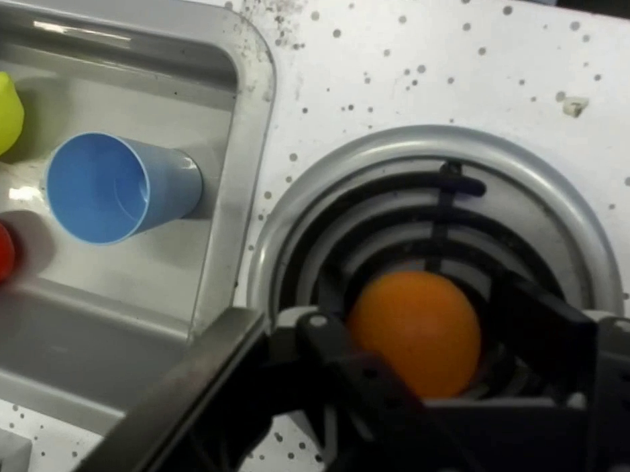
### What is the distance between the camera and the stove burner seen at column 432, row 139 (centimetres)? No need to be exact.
17 centimetres

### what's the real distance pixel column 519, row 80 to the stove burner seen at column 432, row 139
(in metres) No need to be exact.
0.04 metres

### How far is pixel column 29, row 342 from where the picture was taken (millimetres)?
264 millimetres

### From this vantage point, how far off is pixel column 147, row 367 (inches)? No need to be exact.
10 inches

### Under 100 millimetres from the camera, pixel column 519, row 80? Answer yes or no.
no

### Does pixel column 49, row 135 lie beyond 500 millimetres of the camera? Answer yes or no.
no

